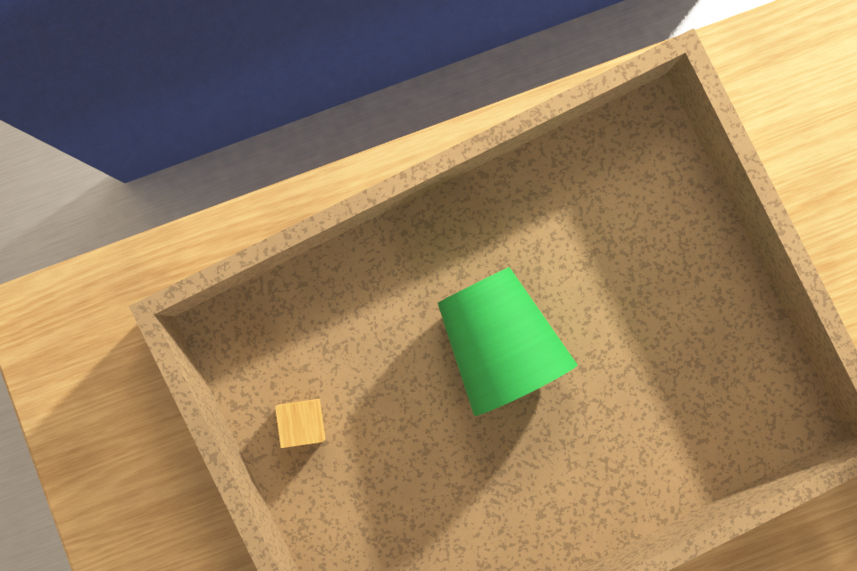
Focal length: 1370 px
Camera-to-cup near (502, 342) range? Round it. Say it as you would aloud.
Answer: Eighty-seven centimetres.
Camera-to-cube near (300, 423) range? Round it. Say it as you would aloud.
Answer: Ninety-one centimetres.
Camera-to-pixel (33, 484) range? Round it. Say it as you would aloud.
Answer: One hundred seventy-four centimetres.
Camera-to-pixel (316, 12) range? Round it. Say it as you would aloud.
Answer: One hundred twenty-seven centimetres.
